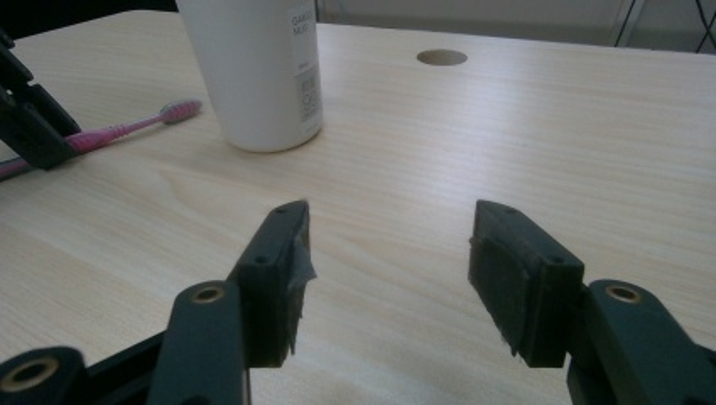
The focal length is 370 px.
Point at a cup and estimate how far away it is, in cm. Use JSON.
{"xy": [252, 36], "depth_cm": 18.7}
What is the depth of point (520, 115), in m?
0.258
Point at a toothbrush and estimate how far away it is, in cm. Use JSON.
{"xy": [90, 139], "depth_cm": 24.2}
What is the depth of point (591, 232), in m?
0.169
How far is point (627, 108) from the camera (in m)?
0.259
